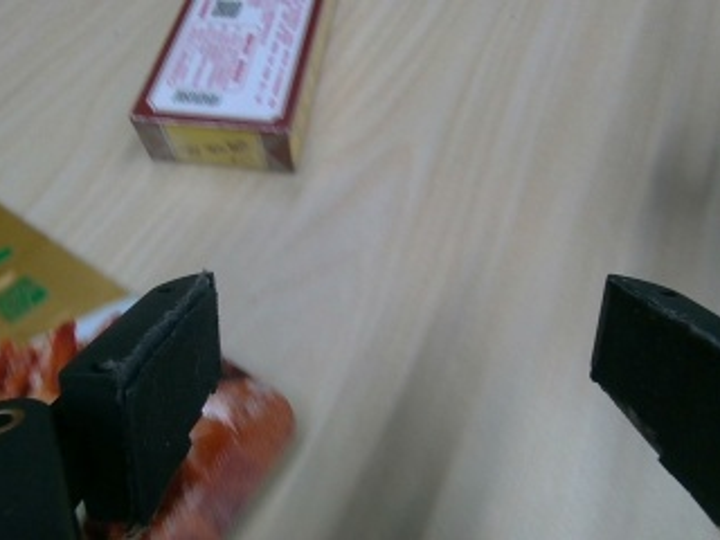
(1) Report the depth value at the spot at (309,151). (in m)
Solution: It's 0.198m away.
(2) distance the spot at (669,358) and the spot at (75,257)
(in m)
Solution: About 0.176m, straight-line.
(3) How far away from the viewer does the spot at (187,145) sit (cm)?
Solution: Around 18.5cm.
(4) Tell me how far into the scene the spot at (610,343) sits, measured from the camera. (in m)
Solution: It's about 0.091m away.
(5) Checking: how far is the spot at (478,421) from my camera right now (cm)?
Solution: I'd say 14.8cm.
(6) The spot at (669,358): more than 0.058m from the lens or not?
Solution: Yes
